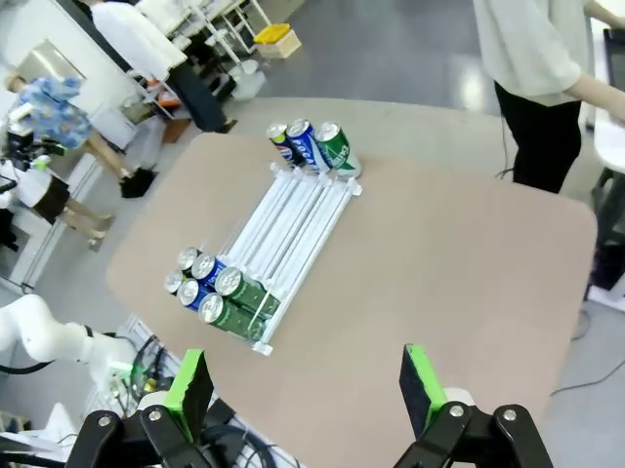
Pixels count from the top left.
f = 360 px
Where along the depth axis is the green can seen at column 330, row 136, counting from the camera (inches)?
I'd say 25.5 in.
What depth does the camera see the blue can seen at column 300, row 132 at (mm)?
About 692 mm from the camera.
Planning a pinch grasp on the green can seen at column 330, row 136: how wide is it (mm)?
I'd say 53 mm.
